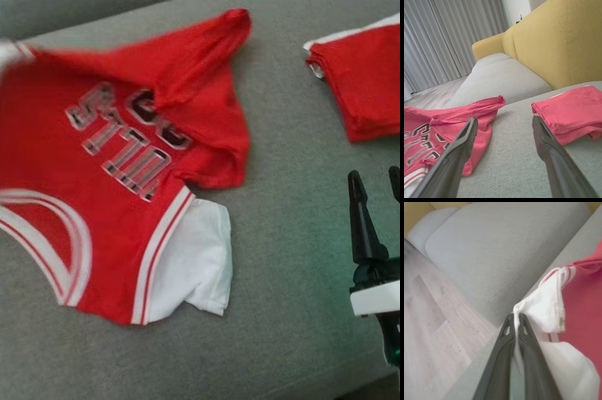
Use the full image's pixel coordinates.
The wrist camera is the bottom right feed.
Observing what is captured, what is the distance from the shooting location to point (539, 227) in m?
0.47

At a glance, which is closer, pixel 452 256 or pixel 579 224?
pixel 579 224

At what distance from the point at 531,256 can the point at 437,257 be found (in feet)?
2.12

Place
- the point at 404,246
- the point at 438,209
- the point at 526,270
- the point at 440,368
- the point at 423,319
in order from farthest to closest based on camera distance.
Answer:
the point at 404,246, the point at 438,209, the point at 423,319, the point at 440,368, the point at 526,270

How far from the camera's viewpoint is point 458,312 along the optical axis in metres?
1.03

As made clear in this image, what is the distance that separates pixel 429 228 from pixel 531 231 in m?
1.28

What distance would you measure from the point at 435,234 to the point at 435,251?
0.789ft

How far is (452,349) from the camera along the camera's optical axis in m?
0.87

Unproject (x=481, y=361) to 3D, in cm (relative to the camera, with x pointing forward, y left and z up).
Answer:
(28.7, 4.6, -12.9)

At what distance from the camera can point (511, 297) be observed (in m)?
0.45

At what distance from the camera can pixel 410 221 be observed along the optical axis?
2.00 m

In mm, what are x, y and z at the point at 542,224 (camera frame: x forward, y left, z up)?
(468, -138, 267)

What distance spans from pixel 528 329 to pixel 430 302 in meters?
1.42

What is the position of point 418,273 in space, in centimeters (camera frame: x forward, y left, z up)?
(189.3, 112.2, 35.8)

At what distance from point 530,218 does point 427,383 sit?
1.04 meters

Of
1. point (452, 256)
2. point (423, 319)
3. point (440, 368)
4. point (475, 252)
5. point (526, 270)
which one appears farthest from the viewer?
point (423, 319)

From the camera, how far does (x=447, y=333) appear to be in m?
0.97

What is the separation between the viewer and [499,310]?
0.46 meters

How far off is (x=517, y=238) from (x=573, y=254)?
9.47 inches

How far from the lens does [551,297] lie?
10.9 centimetres

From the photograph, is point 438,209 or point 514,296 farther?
point 438,209

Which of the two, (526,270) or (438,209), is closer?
(526,270)

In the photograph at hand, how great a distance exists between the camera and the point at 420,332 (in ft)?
3.73
